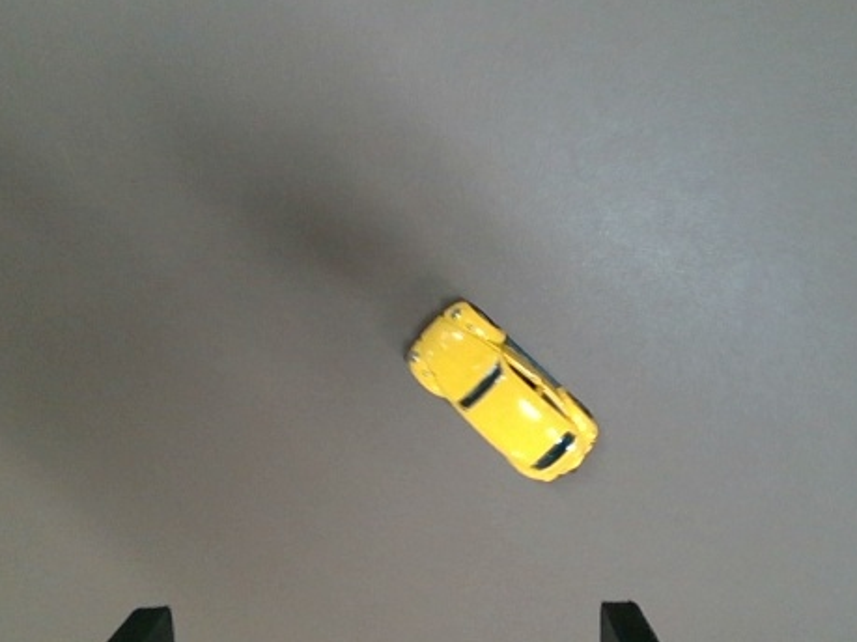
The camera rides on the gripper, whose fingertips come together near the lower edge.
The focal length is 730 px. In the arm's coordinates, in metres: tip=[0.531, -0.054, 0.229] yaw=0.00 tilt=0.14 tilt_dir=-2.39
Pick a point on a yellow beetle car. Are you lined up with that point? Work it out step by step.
Yellow beetle car: at (463, 357)
Where the gripper would land: (453, 385)
Gap right in the image: about 0.005 m
Gap up in the image: about 0.014 m
Image right, in the arm's axes = (cos(yaw), sin(yaw)) = (cos(0.00), sin(0.00)) = (1.000, 0.000)
Image up, in the arm's axes = (-sin(yaw), cos(yaw)) = (0.000, 1.000)
Move = gap right * image right + gap up * image up = 0.005 * (1.000, 0.000) + 0.014 * (0.000, 1.000) = (0.005, 0.014) m
Goal = tip + move = (0.531, -0.054) + (0.005, 0.014) = (0.536, -0.040) m
Distance to move = sqrt(0.005^2 + 0.014^2) = 0.015 m
Lined up (within 0.02 m)? 0.015 < 0.02, so yes
